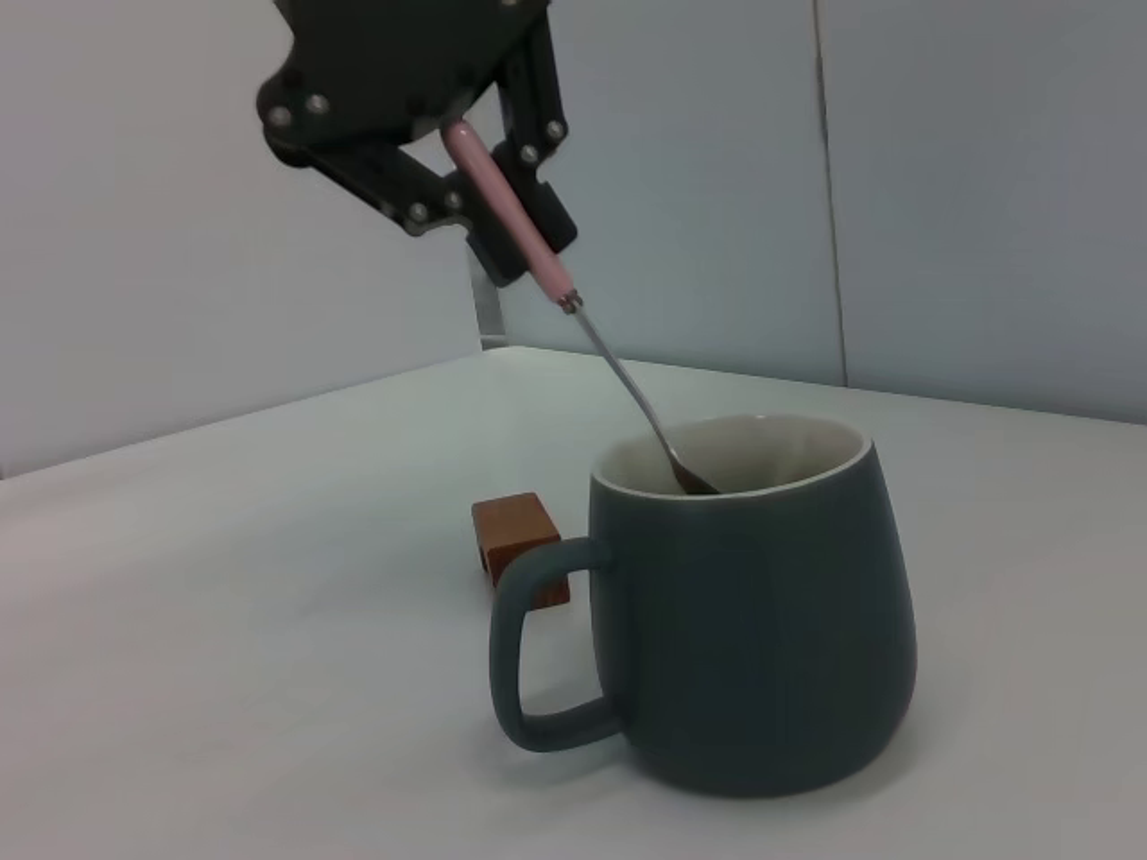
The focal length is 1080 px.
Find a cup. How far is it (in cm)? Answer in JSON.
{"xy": [753, 619], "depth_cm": 27.5}
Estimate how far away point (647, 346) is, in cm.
85.0
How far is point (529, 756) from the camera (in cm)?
33.1
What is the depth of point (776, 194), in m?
0.696
